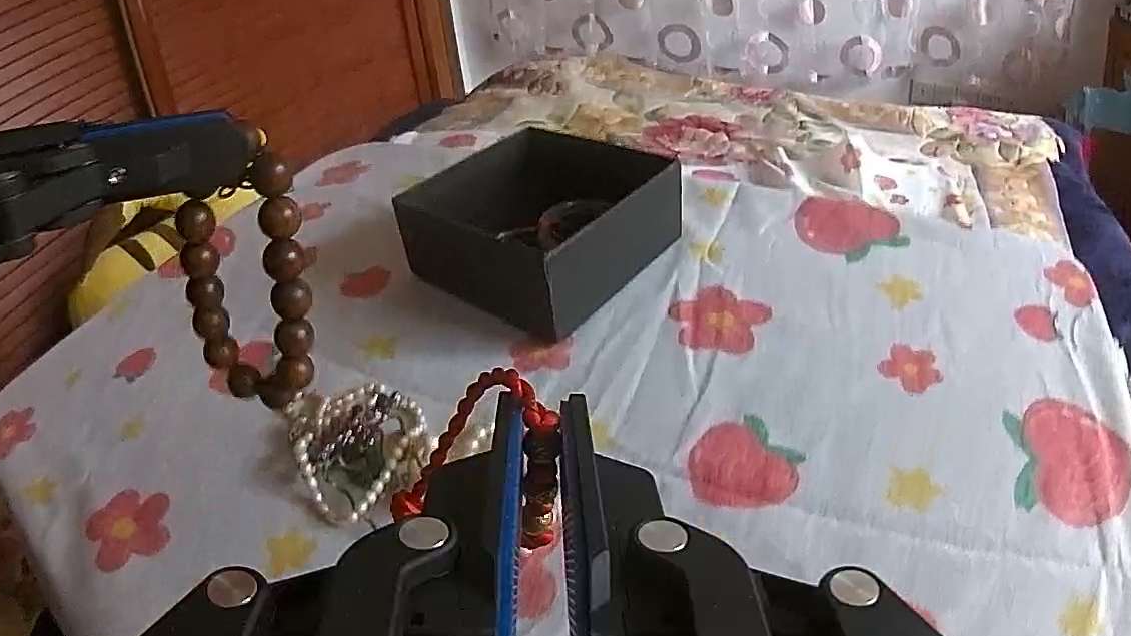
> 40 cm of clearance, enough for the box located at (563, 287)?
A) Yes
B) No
A
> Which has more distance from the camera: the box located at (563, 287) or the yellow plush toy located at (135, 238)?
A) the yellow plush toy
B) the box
A
